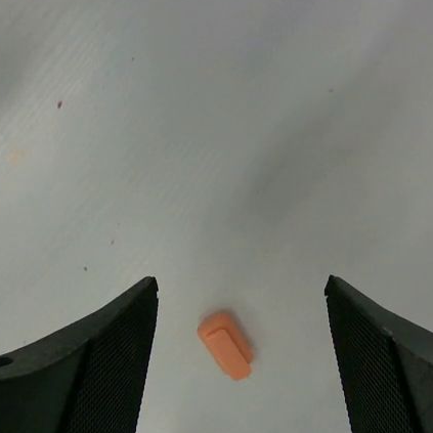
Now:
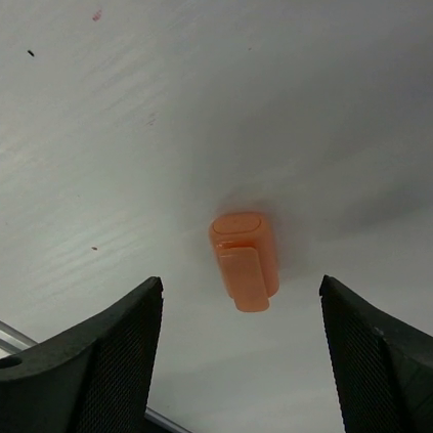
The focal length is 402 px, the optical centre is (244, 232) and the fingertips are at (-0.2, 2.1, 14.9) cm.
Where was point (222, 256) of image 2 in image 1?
[207, 340]
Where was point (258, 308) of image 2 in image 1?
[242, 373]
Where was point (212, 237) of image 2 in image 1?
[200, 333]
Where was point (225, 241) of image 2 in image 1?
[207, 331]
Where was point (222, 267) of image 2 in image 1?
[209, 348]
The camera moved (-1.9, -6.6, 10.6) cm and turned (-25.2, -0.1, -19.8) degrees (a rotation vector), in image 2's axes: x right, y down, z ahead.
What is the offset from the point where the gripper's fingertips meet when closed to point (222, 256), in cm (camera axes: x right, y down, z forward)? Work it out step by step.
Same point in image 1: (207, 340)
Lens distortion: small
With the camera's turn undone = (207, 340) rotated by (25.2, 0.1, 19.8) degrees = (205, 145)
Disparity in y = 145 - 256 = -111 px
Pixels from centre = 145 - 232 = -87 px
Depth = (focal length · move down - pixels from centre · move ahead) / disparity = (402 · (-6.6) - (-87) · 10.6) / (-111) = (-2653.2 - (-922.2)) / (-111) = -1731 / (-111) = 15.6 cm
Right of the camera = (x - centre x) · depth / focal length = (222 - 244) · 15.6 / 402 = -0.9 cm
Down from the camera = (y - centre y) · depth / focal length = (256 - 232) · 15.6 / 402 = 0.9 cm
Offset = (right, down, depth) - fingertips = (-0.9, 0.9, 15.6) - (-0.2, 2.1, 14.9) = (-0.7, -1.2, 0.7) cm
Would the fingertips close on that exact spot? maybe
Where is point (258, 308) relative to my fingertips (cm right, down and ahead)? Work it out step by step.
Same point in image 1: (242, 373)
Lens distortion: small
With the camera's turn undone = (242, 373) rotated by (25.2, 0.1, 19.8) degrees = (227, 186)
Disparity in y = 186 - 308 = -122 px
Pixels from centre = 186 - 232 = -46 px
Depth = (focal length · move down - pixels from centre · move ahead) / disparity = (402 · (-6.6) - (-46) · 10.6) / (-122) = (-2653.2 - (-487.6)) / (-122) = -2165.6 / (-122) = 17.8 cm
Right of the camera = (x - centre x) · depth / focal length = (258 - 244) · 17.8 / 402 = 0.6 cm
Down from the camera = (y - centre y) · depth / focal length = (308 - 232) · 17.8 / 402 = 3.4 cm
Offset = (right, down, depth) - fingertips = (0.6, 3.4, 17.8) - (-0.2, 2.1, 14.9) = (0.8, 1.3, 2.9) cm
Would the fingertips close on that exact spot? no
